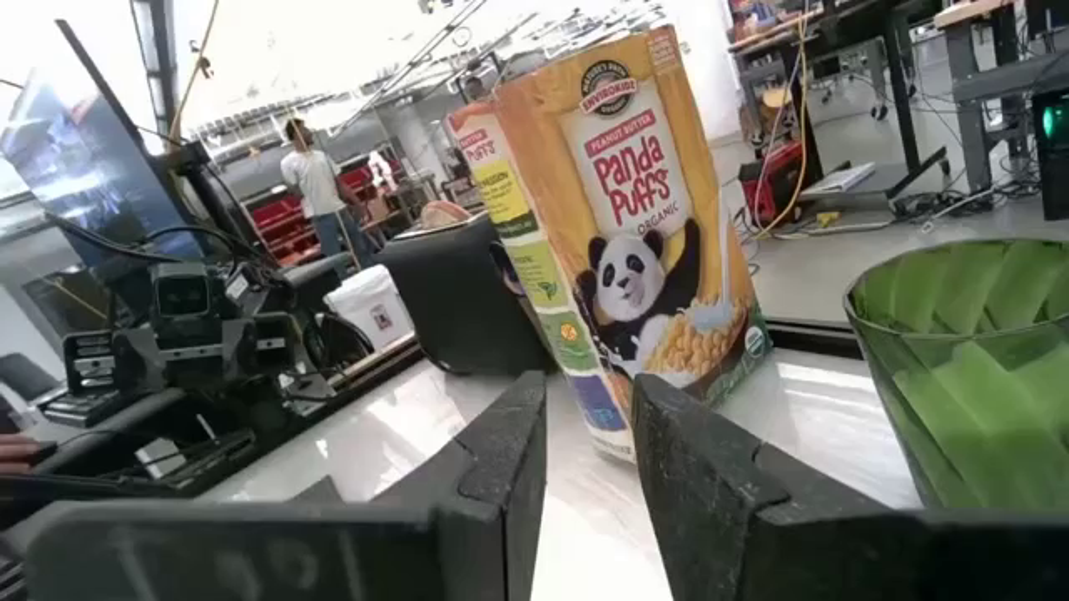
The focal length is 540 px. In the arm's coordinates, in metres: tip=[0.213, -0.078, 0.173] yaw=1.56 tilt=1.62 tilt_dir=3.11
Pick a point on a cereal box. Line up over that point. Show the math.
Cereal box: pixel (627, 251)
Spot straight below the gripper: below the image
Gap right in the image ≈ 0.031 m
Gap up in the image ≈ 0.253 m
Image right, in the arm's axes = (cos(yaw), sin(yaw)) = (cos(1.56), sin(1.56)) = (0.011, 1.000)
Image up, in the arm's axes = (-sin(yaw), cos(yaw)) = (-1.000, 0.011)
Move = gap right × image right + gap up × image up = 0.031 × (0.011, 1.000) + 0.253 × (-1.000, 0.011) = (-0.253, 0.034) m
New position = tip + move = (0.213, -0.078) + (-0.253, 0.034) = (-0.040, -0.044) m
Length of the move = √((-0.253)² + 0.034²) = 0.255 m
Lined up to begin with (within 0.02 m)? 0.255 ≥ 0.02, so no
